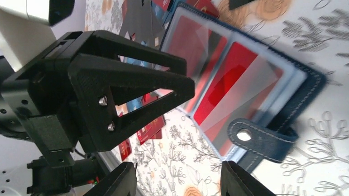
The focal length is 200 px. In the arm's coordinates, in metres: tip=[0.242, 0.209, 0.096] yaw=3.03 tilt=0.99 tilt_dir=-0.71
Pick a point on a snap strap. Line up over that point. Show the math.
Snap strap: at (255, 139)
Spot straight below the gripper: (255, 153)
Offset right in the picture: about 0.001 m
Offset up in the picture: about 0.009 m
Picture right, in the arm's axes = (cos(yaw), sin(yaw)) = (cos(3.03), sin(3.03)) = (-0.994, 0.111)
Picture up, in the arm's axes = (-sin(yaw), cos(yaw)) = (-0.111, -0.994)
Move = offset right * picture right + offset up * picture up = 0.001 * (-0.994, 0.111) + 0.009 * (-0.111, -0.994) = (-0.002, -0.009) m
Target = tip + move = (0.242, 0.209) + (-0.002, -0.009) = (0.240, 0.200) m
Length of the move = sqrt((-0.002)^2 + (-0.009)^2) = 0.009 m
Lined up already (within 0.02 m)? 0.009 < 0.02, so yes
